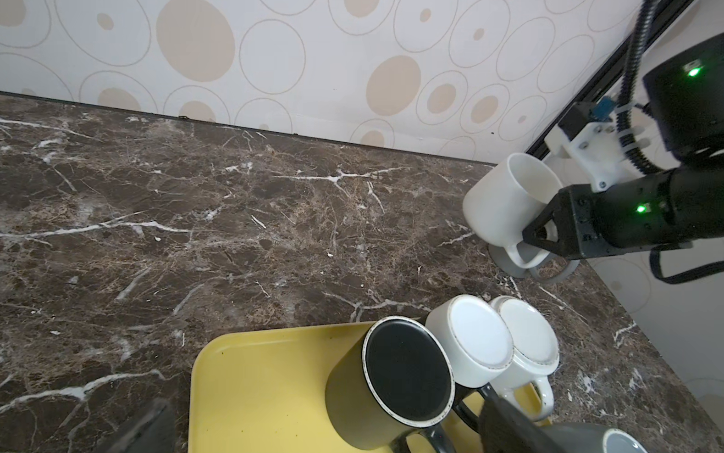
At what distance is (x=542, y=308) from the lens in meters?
0.508

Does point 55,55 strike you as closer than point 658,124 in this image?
No

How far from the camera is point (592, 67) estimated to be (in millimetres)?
702

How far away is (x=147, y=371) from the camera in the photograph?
24.6 centimetres

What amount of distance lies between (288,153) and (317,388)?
1.144 feet

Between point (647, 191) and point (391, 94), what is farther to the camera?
point (391, 94)

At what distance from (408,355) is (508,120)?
2.133 ft

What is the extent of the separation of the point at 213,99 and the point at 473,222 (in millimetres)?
446

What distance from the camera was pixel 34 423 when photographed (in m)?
0.197

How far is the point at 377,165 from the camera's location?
586mm

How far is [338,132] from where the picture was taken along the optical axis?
24.46 inches

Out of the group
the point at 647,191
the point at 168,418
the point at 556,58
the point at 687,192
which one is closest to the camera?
the point at 168,418

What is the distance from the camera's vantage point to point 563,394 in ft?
1.366

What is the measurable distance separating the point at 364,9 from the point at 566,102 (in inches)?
20.45

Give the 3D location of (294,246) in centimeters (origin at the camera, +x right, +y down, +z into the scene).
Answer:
(-9.0, 2.5, 39.5)

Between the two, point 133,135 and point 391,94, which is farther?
point 391,94

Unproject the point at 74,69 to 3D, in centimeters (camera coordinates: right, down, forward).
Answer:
(-40.8, -20.8, 40.5)

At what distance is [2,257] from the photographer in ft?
0.828

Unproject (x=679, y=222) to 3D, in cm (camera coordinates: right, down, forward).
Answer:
(24.2, -0.2, 26.6)

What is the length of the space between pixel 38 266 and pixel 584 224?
1.712 ft

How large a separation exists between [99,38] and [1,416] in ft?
1.414

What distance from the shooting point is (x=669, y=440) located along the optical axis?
43.7 cm

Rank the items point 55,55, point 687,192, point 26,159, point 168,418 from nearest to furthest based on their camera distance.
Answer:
1. point 168,418
2. point 687,192
3. point 26,159
4. point 55,55
